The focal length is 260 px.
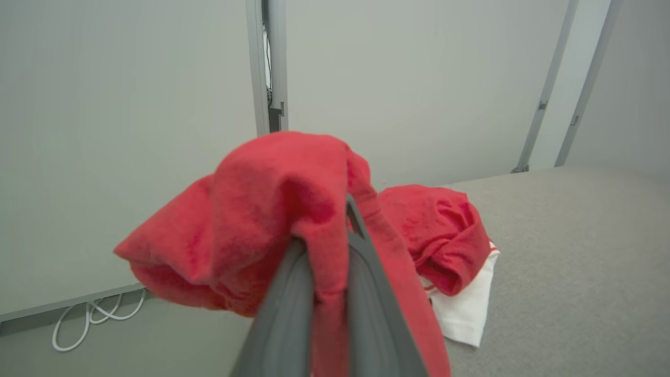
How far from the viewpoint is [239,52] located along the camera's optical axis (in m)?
0.532

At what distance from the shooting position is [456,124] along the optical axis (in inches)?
34.83

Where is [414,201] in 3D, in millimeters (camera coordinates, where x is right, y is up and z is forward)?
(80, -15, 253)

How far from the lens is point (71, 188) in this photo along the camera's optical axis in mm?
497

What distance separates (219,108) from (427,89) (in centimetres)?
59.0

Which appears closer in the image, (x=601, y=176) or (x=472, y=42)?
(x=601, y=176)

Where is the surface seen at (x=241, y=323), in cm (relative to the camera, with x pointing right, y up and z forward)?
(-22.8, -34.1, 63.5)

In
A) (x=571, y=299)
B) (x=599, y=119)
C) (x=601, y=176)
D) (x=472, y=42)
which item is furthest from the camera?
(x=599, y=119)

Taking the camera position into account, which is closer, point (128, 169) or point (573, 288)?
point (573, 288)

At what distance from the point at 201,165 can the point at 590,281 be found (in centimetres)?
69.6

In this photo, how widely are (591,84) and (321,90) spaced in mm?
1057

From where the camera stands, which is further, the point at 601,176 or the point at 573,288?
the point at 601,176

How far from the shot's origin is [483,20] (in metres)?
0.750

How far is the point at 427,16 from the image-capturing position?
67.2 cm

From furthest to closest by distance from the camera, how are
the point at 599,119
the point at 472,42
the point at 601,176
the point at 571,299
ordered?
the point at 599,119, the point at 472,42, the point at 601,176, the point at 571,299

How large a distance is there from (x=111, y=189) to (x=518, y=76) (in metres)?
1.282

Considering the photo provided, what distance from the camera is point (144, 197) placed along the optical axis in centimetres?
56.3

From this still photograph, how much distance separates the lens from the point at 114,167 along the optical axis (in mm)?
517

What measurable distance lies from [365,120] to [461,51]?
0.376 meters

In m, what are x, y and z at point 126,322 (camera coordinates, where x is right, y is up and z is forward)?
(-0.517, -0.339, 0.620)

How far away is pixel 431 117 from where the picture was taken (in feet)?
2.697

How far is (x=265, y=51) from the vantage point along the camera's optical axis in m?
0.554

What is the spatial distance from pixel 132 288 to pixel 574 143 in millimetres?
1620
